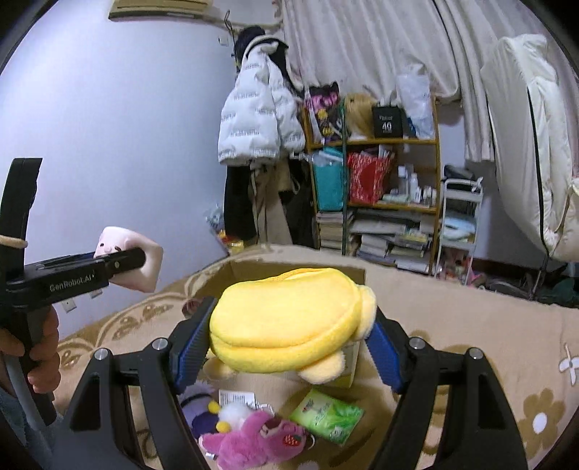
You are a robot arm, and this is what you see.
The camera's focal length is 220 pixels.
(1) Which one is less deep in the scene, the surface at (420, 330) or the surface at (233, 127)?
Solution: the surface at (420, 330)
(2) Please report the distance between the lens and the surface at (324, 176). (Unit: millimetres) Roughly is fine. Don't use digits.
Solution: one thousand ninety-nine millimetres
(3) How far back from the lens is the surface at (389, 344) in millimetres? Roughly is fine. Don't use digits.
Solution: seventy-two millimetres
(4) Is the surface at (131, 252) or the surface at (216, 255) the nearer one?
Solution: the surface at (131, 252)
(5) Tell me the distance from the viewpoint to the surface at (225, 237). (Unit: millimetres) Roughly is fine. Don't use digits.
Solution: one thousand three hundred thirty-six millimetres
